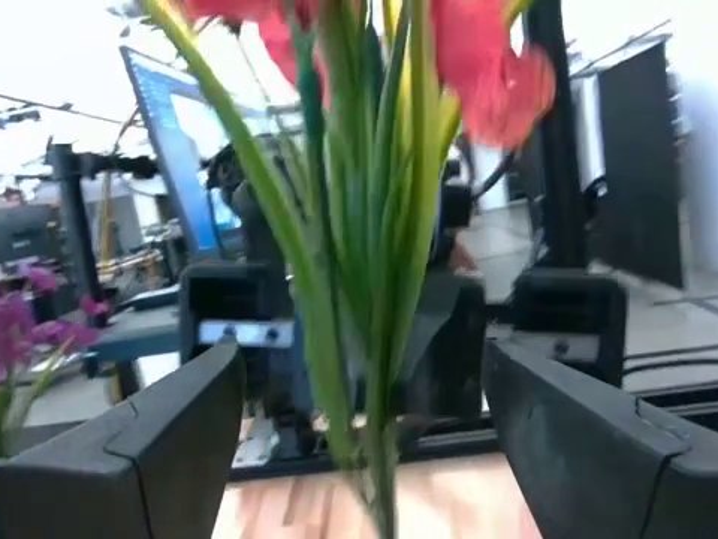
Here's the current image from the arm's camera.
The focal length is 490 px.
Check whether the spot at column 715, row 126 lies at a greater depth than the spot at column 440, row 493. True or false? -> true
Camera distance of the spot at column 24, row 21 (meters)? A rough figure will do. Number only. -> 3.2
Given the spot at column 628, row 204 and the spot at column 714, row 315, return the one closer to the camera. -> spot at column 714, row 315
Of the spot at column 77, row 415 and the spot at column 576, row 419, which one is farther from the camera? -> spot at column 77, row 415
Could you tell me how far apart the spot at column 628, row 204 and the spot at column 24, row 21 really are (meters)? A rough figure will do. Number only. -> 4.6
